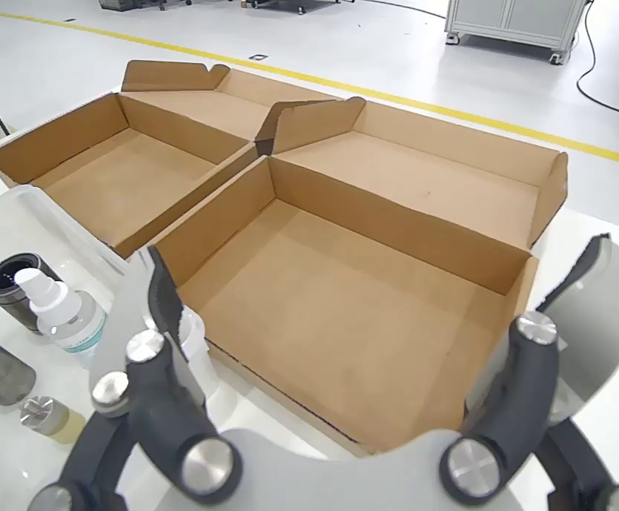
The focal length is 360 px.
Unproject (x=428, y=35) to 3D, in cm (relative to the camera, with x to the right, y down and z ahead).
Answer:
(86.6, -163.4, 239.5)

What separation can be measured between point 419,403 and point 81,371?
31.3 centimetres

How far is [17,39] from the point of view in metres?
2.906

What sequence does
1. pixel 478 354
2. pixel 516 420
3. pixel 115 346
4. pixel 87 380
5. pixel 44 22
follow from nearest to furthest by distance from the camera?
pixel 516 420, pixel 115 346, pixel 478 354, pixel 87 380, pixel 44 22

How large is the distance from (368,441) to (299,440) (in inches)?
2.13

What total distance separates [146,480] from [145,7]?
4.319 m

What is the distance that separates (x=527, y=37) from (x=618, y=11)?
76.37 inches

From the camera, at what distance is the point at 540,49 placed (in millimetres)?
2116

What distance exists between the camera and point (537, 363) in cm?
7.4

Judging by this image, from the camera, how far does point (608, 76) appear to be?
5.905 feet

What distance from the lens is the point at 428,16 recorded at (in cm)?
269.0

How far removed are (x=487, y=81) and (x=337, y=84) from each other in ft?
2.889

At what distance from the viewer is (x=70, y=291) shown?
0.278m

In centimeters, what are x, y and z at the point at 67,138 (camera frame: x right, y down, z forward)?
(-37.8, -18.2, 57.6)

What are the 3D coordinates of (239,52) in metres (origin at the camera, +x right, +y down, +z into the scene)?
(-0.493, -1.382, 2.366)

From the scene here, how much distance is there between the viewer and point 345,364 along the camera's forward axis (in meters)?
0.329

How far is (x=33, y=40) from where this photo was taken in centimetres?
284.1

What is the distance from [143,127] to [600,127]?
6.342 feet

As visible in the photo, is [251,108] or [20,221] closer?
[20,221]

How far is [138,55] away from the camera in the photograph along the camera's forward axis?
96.33 inches

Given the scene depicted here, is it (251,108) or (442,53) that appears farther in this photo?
(442,53)

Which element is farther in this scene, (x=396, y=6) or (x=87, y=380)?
(x=396, y=6)

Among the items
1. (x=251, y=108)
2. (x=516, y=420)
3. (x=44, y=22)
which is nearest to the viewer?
(x=516, y=420)
